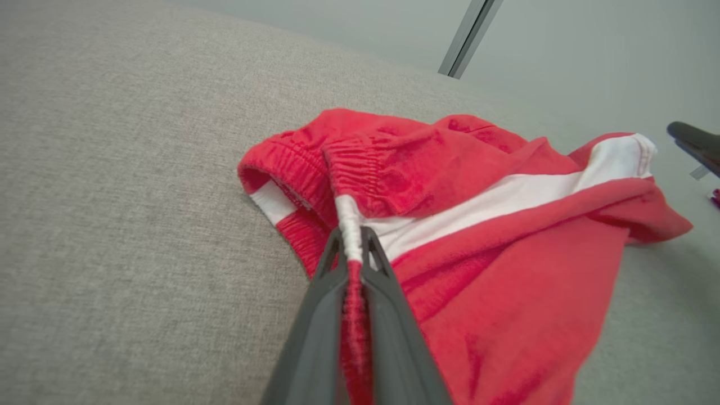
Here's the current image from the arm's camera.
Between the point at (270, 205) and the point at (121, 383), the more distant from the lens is the point at (270, 205).
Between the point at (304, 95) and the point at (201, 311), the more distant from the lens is the point at (304, 95).
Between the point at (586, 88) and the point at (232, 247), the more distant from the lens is the point at (586, 88).
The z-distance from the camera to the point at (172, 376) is 9 cm.
